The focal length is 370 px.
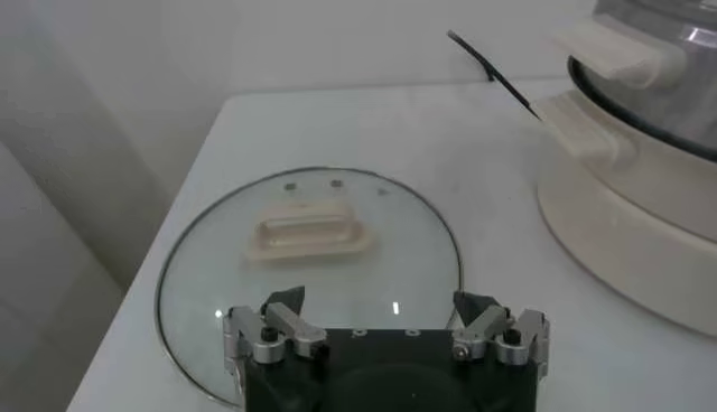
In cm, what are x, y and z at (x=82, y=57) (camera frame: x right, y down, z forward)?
(-43.4, -23.4, 56.9)

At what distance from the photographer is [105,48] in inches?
22.15

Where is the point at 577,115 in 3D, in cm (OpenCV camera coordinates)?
(17.3, -7.3, 29.1)

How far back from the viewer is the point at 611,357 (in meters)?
0.283

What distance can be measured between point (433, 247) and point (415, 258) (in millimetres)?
22

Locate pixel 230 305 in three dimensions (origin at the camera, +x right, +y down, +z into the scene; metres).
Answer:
(-0.114, 0.085, 0.321)

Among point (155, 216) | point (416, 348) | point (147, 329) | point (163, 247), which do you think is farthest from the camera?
point (155, 216)

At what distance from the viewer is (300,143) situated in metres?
0.513

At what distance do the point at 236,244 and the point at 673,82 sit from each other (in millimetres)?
368

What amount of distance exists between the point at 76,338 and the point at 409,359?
70.6cm

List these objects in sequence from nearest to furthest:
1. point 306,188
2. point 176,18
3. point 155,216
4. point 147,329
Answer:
1. point 147,329
2. point 306,188
3. point 176,18
4. point 155,216

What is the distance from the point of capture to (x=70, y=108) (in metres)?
0.618

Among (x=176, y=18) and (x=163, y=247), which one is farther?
(x=176, y=18)

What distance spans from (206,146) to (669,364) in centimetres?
55.0

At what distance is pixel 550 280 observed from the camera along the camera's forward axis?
0.337 meters

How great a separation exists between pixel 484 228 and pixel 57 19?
0.660m

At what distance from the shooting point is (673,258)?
268 mm

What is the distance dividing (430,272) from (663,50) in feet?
0.750

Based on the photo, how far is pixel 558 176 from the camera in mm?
359

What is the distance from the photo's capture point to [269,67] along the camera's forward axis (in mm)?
600

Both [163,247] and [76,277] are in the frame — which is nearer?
[163,247]

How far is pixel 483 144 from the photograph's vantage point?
19.64 inches

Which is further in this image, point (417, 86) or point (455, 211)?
point (417, 86)
